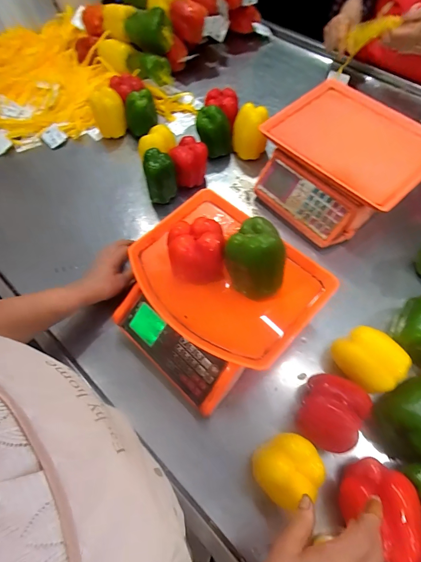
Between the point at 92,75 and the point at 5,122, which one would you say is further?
the point at 92,75

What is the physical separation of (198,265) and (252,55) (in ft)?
2.726

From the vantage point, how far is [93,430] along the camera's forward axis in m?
0.260

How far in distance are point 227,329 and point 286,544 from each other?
0.252 metres

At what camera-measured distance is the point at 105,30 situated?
0.868 metres

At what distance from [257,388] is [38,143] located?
0.797 m

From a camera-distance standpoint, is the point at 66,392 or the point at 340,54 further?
the point at 340,54

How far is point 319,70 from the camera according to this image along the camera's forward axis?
91.3 centimetres

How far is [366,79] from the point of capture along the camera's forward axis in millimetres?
873

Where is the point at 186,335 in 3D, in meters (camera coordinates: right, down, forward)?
(-0.033, 0.078, 0.446)

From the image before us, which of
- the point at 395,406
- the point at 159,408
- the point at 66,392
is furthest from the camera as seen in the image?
the point at 159,408

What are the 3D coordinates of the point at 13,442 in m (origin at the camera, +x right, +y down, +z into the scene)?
(-0.131, 0.108, 0.211)

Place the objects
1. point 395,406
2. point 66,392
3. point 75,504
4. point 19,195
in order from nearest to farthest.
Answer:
point 75,504 → point 66,392 → point 395,406 → point 19,195

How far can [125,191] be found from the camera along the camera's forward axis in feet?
2.478

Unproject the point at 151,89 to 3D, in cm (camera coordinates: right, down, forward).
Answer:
(-15.3, -49.8, 83.7)

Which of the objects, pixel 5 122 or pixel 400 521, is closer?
pixel 400 521

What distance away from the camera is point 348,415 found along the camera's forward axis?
1.381ft

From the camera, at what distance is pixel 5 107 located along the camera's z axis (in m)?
0.867

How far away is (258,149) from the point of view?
754 mm

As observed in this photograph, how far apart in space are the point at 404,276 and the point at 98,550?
2.088 ft

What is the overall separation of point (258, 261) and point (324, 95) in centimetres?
47.2

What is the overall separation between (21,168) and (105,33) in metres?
0.433

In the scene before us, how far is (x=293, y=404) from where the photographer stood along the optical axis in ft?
1.664
